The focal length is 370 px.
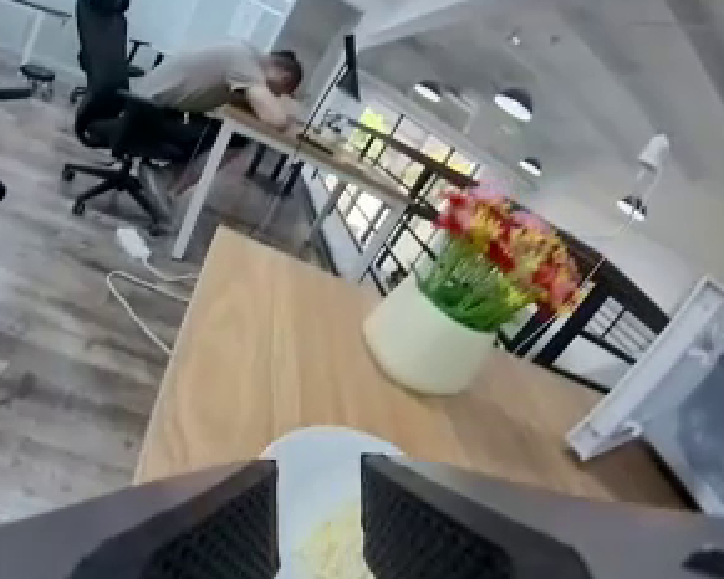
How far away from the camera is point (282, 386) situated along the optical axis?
0.270m

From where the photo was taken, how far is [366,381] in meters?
0.335

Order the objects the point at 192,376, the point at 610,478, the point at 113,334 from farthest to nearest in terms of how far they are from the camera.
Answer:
the point at 113,334
the point at 610,478
the point at 192,376

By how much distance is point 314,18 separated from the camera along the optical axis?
13.688 feet

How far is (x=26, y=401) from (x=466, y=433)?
1096 mm

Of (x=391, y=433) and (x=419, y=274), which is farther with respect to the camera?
(x=419, y=274)

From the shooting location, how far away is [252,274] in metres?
0.377

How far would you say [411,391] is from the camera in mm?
361

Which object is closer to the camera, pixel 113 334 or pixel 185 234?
pixel 113 334

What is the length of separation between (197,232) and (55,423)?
4.664 ft

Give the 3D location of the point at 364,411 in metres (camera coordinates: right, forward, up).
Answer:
(0.003, 0.298, -0.098)

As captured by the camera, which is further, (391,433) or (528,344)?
(528,344)

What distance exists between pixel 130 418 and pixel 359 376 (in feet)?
3.130

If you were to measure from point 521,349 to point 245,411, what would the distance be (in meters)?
1.193

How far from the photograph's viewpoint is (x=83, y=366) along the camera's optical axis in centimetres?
97.3

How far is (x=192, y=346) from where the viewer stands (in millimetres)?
250

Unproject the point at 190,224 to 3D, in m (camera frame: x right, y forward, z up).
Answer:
(-0.773, 1.582, 0.292)

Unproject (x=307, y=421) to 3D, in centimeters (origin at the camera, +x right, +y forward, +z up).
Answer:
(-3.7, 25.4, -9.2)

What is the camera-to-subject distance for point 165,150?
1548 mm

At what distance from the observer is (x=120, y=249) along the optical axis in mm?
1504

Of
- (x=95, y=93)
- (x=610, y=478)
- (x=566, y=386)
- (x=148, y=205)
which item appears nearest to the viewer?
(x=610, y=478)

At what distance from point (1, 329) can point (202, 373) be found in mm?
1174

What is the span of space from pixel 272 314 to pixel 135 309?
48.38 inches
